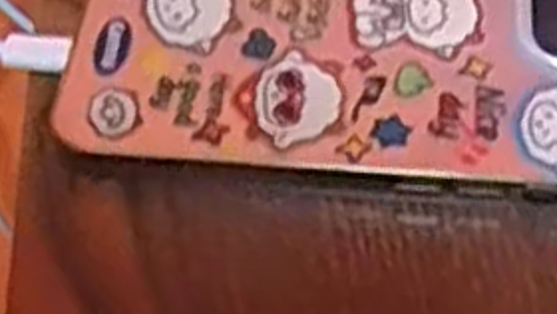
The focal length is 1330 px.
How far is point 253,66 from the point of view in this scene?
1.029ft

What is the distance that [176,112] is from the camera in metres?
0.30

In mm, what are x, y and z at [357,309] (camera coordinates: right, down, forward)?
(17, 32, 284)

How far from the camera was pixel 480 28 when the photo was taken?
32.2cm

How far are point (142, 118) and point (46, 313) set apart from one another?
52mm

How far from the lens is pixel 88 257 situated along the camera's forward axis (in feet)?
0.94

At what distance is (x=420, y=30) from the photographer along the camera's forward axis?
322 mm

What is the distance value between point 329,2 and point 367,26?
0.041 feet

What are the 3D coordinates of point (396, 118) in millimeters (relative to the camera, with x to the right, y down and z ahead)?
(27, -9, 304)

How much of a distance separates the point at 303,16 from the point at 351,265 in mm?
68

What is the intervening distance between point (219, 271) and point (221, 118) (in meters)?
0.04

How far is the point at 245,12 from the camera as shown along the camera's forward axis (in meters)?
0.33

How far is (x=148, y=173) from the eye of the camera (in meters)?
0.30

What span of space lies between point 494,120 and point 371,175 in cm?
3.2

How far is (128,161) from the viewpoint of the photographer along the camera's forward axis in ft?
0.99

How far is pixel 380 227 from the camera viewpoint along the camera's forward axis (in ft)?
0.97

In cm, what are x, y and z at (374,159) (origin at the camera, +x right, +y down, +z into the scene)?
(2.2, 0.1, 29.7)
